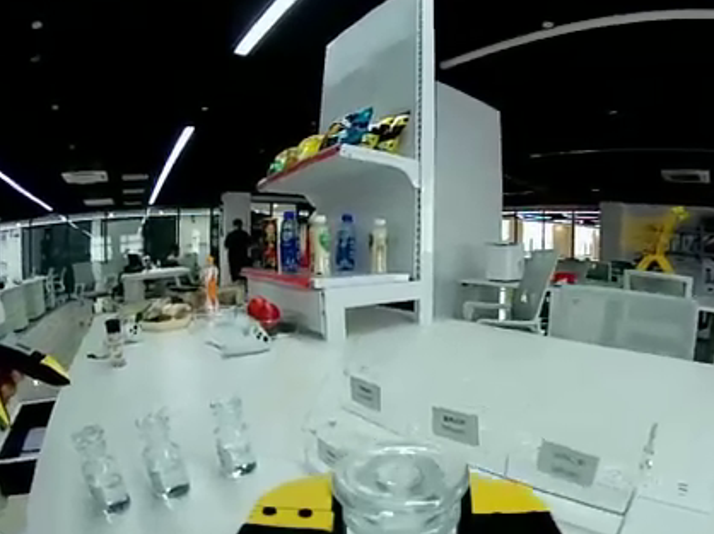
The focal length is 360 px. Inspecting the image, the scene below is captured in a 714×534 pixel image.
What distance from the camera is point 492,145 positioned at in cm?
337.6

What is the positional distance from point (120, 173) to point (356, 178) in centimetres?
651.9

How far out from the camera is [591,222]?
4659 mm

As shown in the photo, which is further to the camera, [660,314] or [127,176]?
[127,176]

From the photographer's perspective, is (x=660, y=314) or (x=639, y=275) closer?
(x=660, y=314)

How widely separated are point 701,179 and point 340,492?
22.420 feet

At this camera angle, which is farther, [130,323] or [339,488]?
[130,323]

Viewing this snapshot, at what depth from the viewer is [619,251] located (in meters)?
4.440

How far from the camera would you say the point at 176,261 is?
6.385 meters

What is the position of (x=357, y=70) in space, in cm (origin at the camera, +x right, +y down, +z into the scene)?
(-2.2, -85.4, 139.7)

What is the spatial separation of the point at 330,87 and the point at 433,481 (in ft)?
5.814

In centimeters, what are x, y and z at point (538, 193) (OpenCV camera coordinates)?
(281.9, -122.5, 507.8)

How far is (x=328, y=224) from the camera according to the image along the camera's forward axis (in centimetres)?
147.5

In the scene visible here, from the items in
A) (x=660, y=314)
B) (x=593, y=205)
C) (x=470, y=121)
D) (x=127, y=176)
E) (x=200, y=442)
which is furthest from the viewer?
(x=127, y=176)

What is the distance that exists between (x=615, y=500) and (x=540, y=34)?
300.0 centimetres

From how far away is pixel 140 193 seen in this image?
19.818 ft

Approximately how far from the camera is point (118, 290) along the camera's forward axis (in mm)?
5440

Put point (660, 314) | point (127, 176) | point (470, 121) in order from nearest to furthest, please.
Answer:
1. point (660, 314)
2. point (470, 121)
3. point (127, 176)

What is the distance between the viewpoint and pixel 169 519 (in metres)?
0.257

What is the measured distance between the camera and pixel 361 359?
2.605 feet

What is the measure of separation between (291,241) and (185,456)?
891 mm

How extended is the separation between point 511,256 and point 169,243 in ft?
20.256

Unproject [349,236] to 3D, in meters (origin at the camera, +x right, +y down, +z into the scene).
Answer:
(-0.030, -0.115, 1.345)
